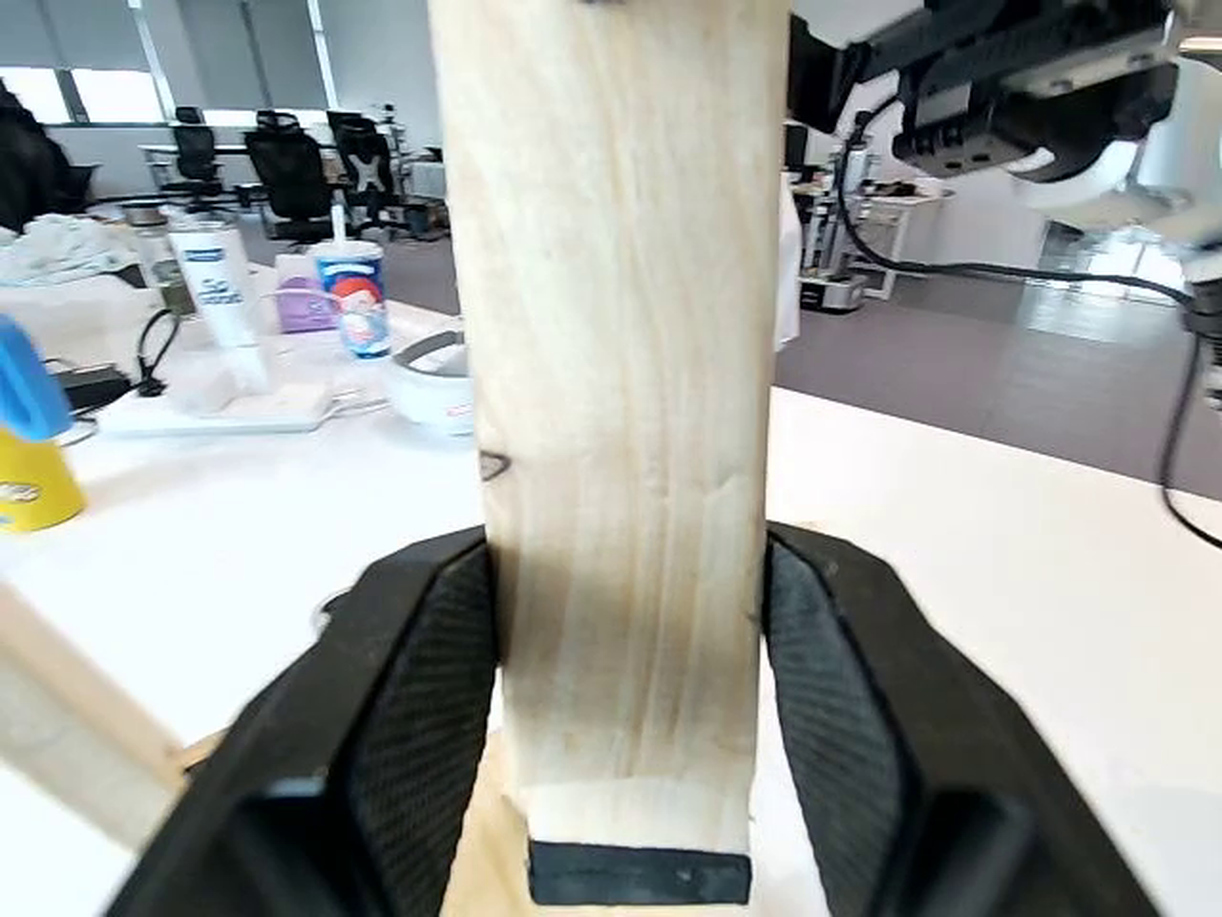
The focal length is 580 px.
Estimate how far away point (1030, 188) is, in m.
0.236
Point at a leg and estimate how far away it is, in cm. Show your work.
Pixel: (623, 419)
Edge pixels: (480, 458), (766, 458)
Span in pixels = 766 − 480 = 286 px
Physical span ≈ 4.1 cm
Distance = focal length × physical span / span in pixels = 580 × 4.1 / 286 = 8.3 cm
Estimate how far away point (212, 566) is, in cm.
45.9
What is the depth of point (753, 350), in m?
0.078
